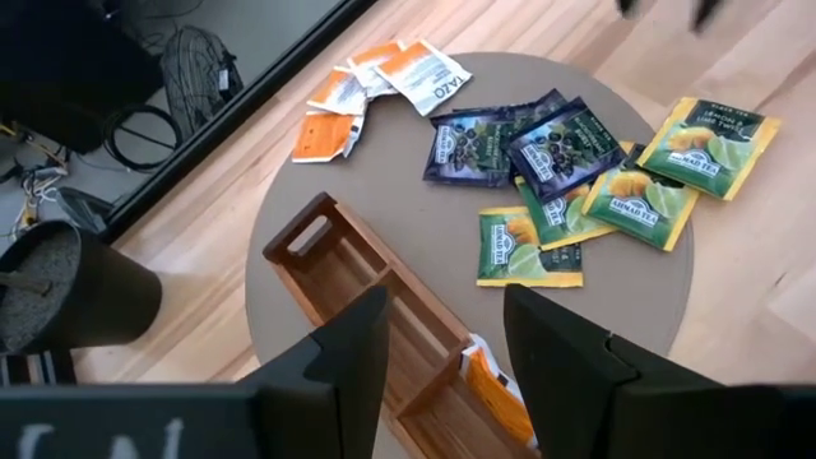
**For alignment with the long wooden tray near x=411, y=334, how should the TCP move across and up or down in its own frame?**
left by 0.4 in / down by 4.9 in

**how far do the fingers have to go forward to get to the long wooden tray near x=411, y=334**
6.9 in

